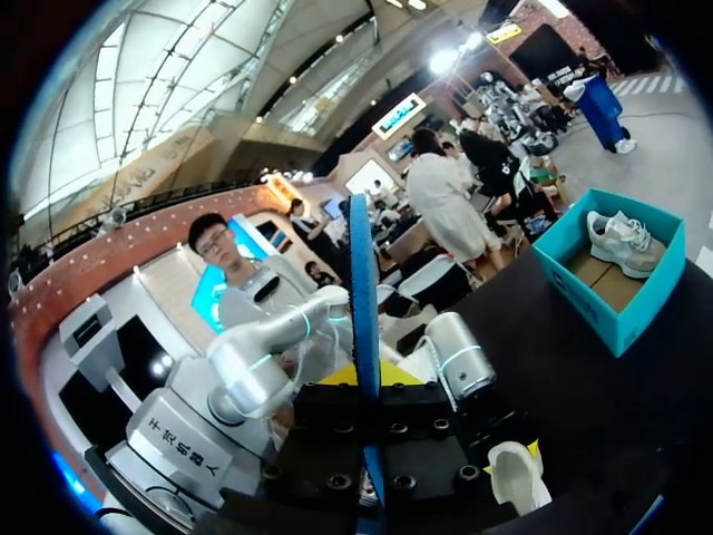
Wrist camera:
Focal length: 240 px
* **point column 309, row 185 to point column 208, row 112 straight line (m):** 3.76
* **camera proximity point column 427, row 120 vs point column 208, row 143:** point column 208, row 143
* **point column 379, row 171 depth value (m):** 6.41
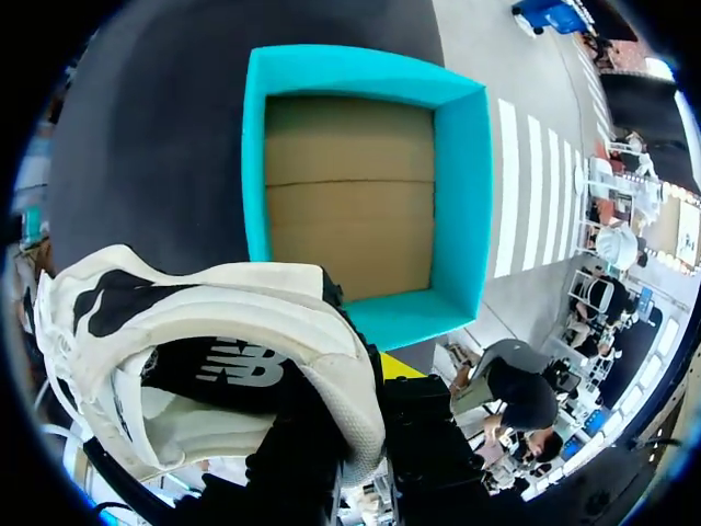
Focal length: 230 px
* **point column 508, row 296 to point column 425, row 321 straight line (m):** 1.95
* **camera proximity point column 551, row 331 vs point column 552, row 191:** point column 552, row 191
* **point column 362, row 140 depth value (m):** 0.32
